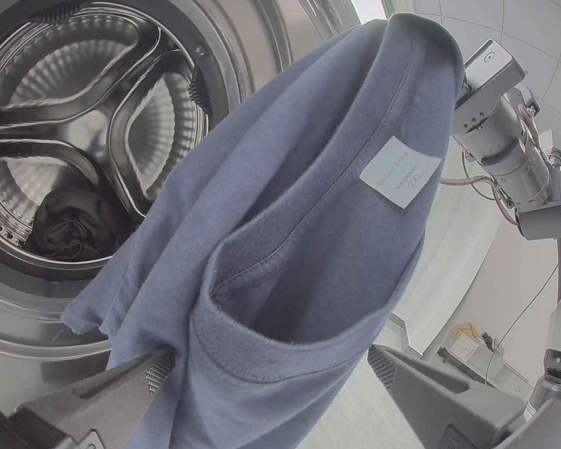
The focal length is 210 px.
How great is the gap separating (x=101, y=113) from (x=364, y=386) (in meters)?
1.26

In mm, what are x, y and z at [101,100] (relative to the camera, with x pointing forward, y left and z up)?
(267, 323, 240)

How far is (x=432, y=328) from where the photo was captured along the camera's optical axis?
128.6 cm

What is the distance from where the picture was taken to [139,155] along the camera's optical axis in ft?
1.28

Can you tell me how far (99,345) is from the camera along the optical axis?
16.9 cm

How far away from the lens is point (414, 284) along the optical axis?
2225 millimetres

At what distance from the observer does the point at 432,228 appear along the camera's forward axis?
2133 millimetres

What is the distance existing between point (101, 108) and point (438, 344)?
7.381 ft

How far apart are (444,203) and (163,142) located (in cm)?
276.2

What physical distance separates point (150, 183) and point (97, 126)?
7.25 inches

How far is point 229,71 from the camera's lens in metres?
0.17

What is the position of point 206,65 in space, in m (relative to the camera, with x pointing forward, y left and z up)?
(0.167, 0.069, 0.159)

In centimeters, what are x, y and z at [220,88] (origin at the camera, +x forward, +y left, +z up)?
(18.3, 5.8, 13.9)

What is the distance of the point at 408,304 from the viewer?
7.116ft

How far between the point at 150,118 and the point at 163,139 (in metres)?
0.06

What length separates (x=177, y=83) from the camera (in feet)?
1.26

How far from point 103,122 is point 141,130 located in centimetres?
8.8

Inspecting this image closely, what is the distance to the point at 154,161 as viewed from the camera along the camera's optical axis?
1.409 feet
